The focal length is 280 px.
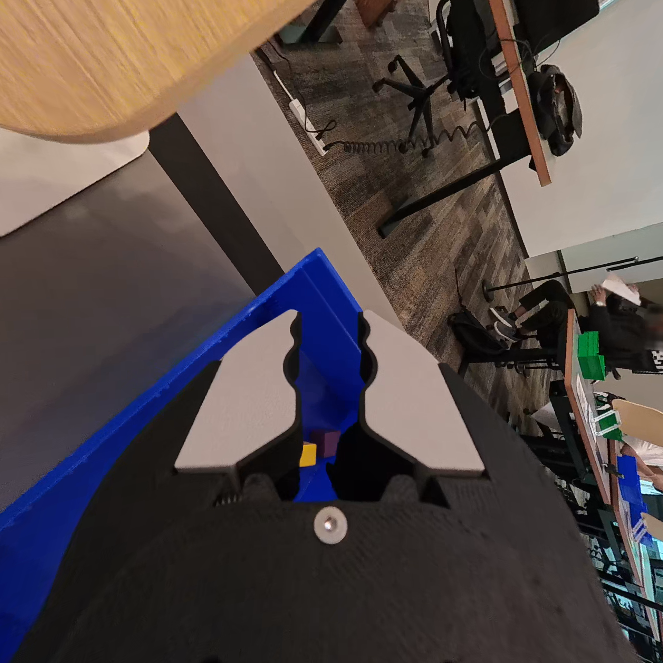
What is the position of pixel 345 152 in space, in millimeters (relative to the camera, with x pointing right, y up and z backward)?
(78, 1019, -1586)

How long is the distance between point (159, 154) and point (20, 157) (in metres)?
0.091

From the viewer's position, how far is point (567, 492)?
3.013m

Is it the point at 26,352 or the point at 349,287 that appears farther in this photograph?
the point at 349,287

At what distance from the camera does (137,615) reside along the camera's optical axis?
3.9 centimetres

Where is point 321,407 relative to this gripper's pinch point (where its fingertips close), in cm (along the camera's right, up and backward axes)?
(-1.2, -9.8, -18.4)

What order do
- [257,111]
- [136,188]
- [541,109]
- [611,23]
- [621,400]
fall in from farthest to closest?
[611,23]
[621,400]
[541,109]
[257,111]
[136,188]

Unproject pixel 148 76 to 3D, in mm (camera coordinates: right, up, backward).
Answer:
(-45, 62, -68)

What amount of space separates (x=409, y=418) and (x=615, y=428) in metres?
2.643

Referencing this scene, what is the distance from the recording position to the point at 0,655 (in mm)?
149

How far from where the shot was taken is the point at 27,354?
0.176 m

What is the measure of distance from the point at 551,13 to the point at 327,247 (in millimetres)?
1364

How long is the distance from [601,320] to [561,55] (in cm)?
262.7

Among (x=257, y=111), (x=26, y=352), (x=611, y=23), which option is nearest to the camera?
(x=26, y=352)

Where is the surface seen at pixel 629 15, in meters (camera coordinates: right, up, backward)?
(2.563, 2.718, -2.391)

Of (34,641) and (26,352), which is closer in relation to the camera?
(34,641)

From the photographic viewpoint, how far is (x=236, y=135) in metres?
0.299

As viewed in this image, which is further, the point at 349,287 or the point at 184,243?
the point at 349,287

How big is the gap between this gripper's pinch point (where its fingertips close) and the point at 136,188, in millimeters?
213

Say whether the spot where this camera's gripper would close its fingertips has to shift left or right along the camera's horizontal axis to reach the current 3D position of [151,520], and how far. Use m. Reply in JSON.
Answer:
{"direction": "left", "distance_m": 0.034}

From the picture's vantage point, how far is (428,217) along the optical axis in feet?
7.181

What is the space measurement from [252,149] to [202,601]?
0.370 metres

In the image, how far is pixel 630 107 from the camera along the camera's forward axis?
269.0 cm

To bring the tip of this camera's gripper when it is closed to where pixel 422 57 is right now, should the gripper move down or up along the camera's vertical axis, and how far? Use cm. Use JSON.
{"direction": "up", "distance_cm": 244.6}

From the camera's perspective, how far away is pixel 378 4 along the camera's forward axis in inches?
70.39

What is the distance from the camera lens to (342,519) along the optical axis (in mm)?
51

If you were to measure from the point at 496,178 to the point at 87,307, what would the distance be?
15.153 ft
